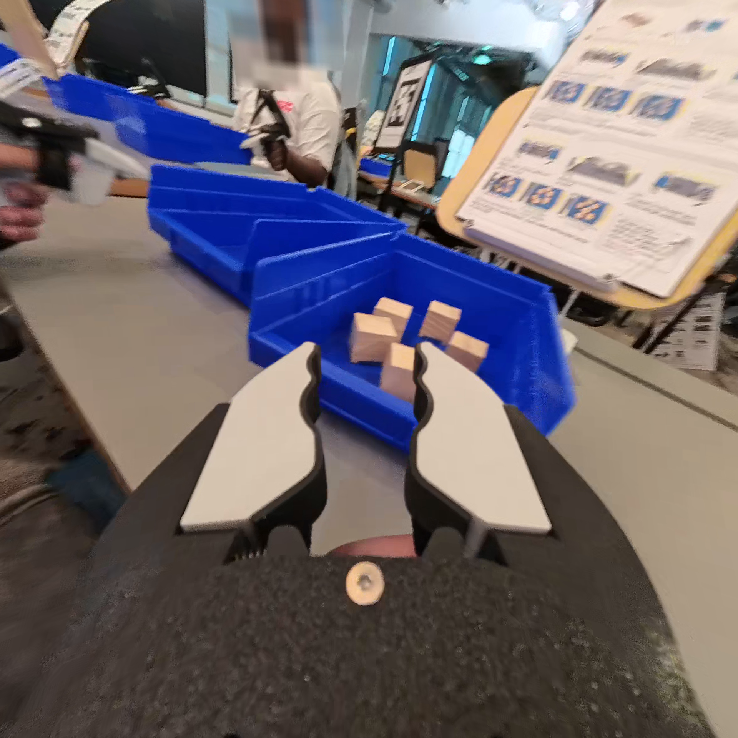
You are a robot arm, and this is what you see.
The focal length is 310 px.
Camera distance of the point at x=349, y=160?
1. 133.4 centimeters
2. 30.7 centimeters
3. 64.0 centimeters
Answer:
1
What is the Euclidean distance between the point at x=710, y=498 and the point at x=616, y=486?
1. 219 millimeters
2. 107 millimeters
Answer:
2
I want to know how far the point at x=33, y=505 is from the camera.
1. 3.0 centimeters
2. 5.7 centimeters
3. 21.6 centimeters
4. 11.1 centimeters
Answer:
3
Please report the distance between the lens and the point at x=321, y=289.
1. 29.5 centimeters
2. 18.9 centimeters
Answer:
1
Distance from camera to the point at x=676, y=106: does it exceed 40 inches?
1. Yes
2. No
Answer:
2
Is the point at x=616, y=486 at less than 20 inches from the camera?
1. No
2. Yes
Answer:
2
